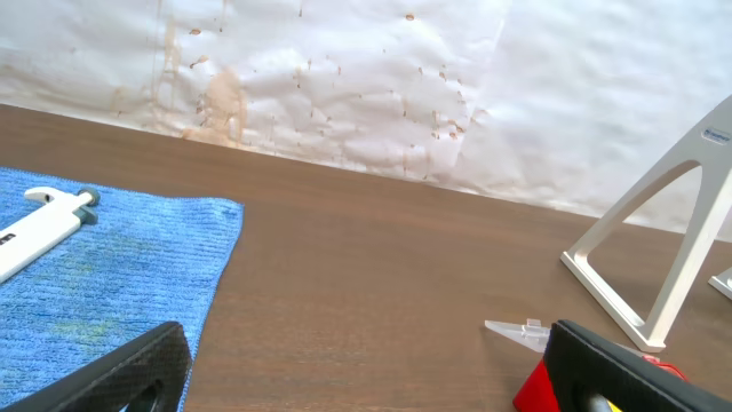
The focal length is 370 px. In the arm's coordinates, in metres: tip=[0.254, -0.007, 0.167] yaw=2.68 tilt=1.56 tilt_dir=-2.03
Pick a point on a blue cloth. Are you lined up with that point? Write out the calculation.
Blue cloth: pixel (126, 278)
Where the gripper would land if lowered vertically: below the picture
Gap right in the picture ≈ -0.168 m
Gap up in the picture ≈ 0.165 m
Picture right, in the arm's axes = (cos(yaw), sin(yaw)) = (cos(2.68), sin(2.68)) = (-0.895, 0.445)
Picture up, in the arm's axes = (-sin(yaw), cos(yaw)) = (-0.445, -0.895)
Move = gap right · picture right + gap up · picture up = -0.168 · (-0.895, 0.445) + 0.165 · (-0.445, -0.895) = (0.077, -0.222) m
New position = tip + move = (0.254, -0.007) + (0.077, -0.222) = (0.331, -0.229) m
Length of the move = √(0.077² + (-0.222)²) = 0.235 m
Lined up (within 0.02 m)? 0.235 ≥ 0.02, so no
